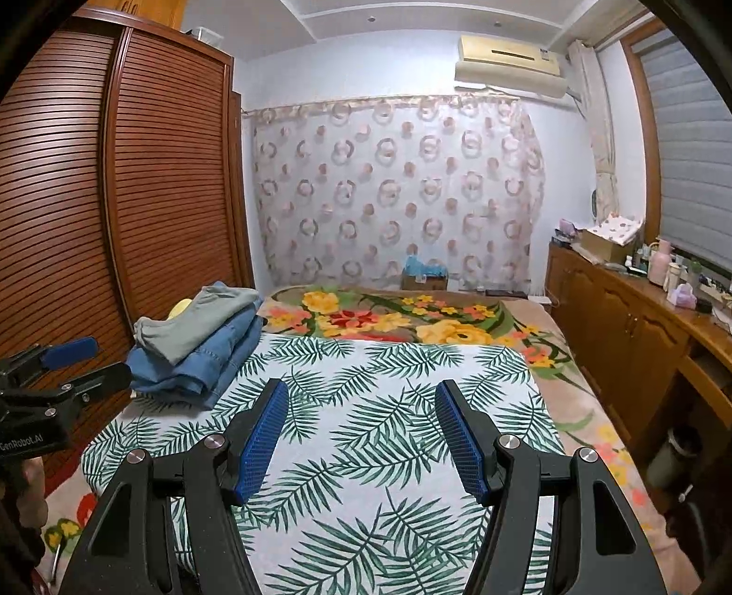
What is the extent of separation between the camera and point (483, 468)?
0.211 ft

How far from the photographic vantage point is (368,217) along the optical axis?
2.081 m

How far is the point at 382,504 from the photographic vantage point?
23.6cm

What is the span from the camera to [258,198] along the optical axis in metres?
2.171

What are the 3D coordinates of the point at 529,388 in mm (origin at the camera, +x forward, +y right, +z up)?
(387, 253, -136)

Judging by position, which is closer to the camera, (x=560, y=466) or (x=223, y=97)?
(x=560, y=466)

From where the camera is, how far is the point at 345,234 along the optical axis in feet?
7.057

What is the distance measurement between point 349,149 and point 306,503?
2.125 m

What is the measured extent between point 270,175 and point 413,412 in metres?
2.211

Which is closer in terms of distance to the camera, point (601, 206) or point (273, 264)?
point (601, 206)

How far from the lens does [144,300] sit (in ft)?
2.601

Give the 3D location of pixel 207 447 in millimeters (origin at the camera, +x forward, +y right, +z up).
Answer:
(67, -46, -42)

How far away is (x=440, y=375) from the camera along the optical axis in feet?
1.432

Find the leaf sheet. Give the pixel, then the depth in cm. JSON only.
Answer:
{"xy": [387, 366], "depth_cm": 46.9}

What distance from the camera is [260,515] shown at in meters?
0.218

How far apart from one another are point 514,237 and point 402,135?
106.0 centimetres

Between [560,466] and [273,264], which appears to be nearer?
[560,466]

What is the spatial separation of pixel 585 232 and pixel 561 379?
3.912ft

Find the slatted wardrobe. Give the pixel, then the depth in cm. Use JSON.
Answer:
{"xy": [130, 179], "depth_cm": 66.8}
